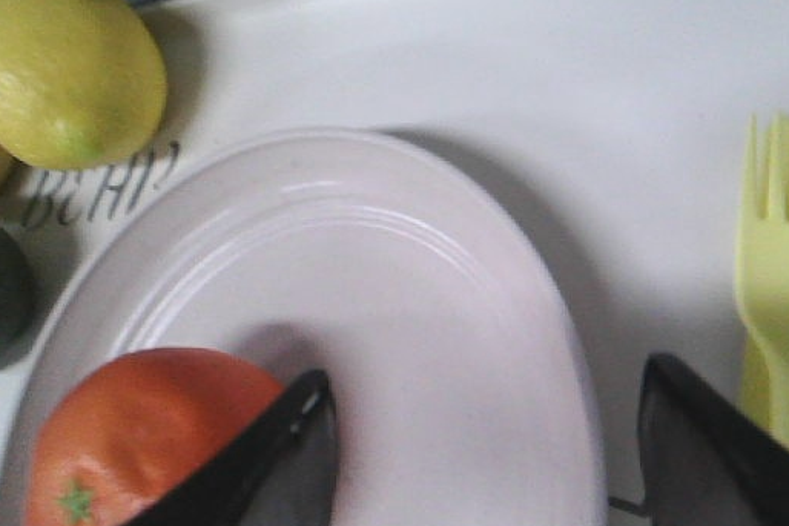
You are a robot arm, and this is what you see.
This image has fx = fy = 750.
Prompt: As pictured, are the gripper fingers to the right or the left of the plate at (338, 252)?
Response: Right.

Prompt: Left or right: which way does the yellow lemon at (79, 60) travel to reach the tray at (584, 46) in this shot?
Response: Right.

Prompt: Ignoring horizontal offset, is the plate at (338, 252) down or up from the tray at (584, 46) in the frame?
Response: Down.

